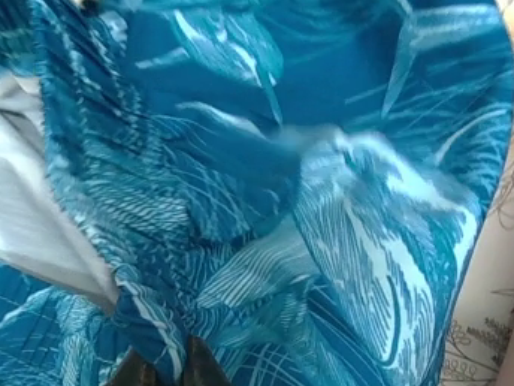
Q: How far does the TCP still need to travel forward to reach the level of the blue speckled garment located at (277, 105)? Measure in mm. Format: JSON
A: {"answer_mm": 75}
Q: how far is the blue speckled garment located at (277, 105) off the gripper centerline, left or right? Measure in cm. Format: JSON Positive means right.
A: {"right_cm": 3.2}
